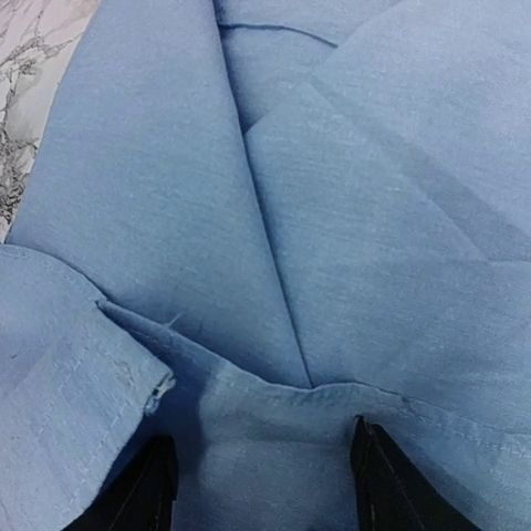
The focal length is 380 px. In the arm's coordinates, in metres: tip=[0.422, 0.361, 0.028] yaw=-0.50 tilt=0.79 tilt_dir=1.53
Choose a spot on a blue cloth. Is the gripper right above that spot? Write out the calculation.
Blue cloth: pixel (315, 215)
Spot straight below the gripper: (260, 455)
Error right in the image: about 0.017 m
Error up in the image: about 0.064 m
Image right, in the arm's axes = (cos(yaw), sin(yaw)) = (cos(-0.50), sin(-0.50)) = (0.878, -0.479)
Image up, in the arm's axes = (-sin(yaw), cos(yaw)) = (0.479, 0.878)
Move = error right * image right + error up * image up = 0.017 * (0.878, -0.479) + 0.064 * (0.479, 0.878) = (0.046, 0.048) m
New position = tip + move = (0.422, 0.361) + (0.046, 0.048) = (0.468, 0.409) m
Length of the move = sqrt(0.046^2 + 0.048^2) = 0.066 m
Lined up (within 0.02 m)? 0.066 >= 0.02, so no
